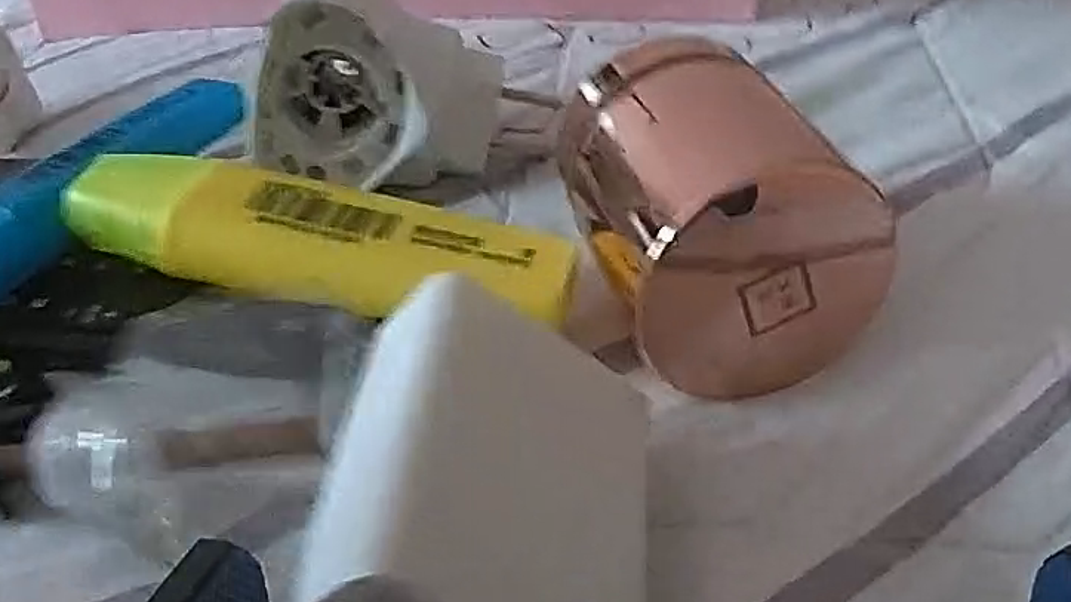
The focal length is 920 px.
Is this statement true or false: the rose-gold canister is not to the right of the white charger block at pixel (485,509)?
false
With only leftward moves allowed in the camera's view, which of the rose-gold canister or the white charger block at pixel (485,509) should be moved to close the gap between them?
the rose-gold canister
